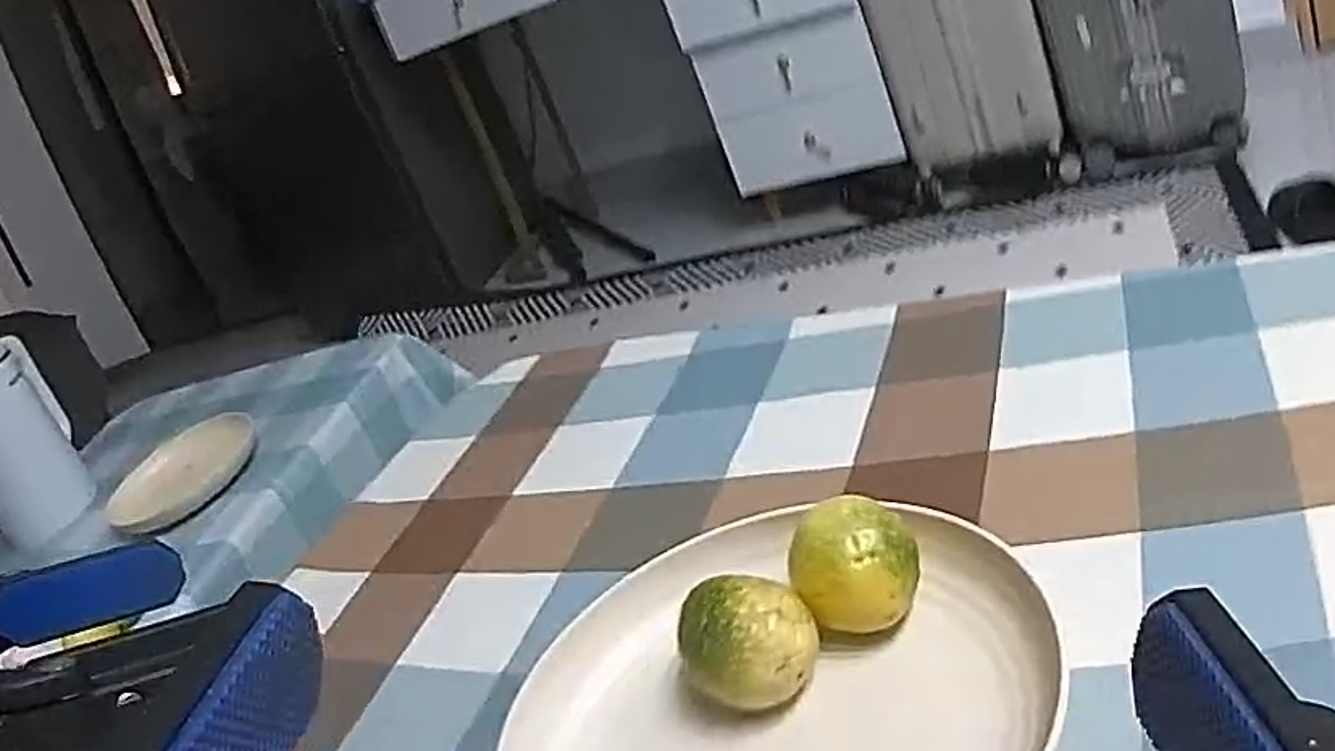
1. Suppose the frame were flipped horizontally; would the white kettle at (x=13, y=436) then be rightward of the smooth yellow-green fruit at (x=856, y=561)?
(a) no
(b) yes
(b)
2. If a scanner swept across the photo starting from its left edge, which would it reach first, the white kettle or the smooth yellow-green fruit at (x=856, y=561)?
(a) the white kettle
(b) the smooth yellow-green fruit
(a)
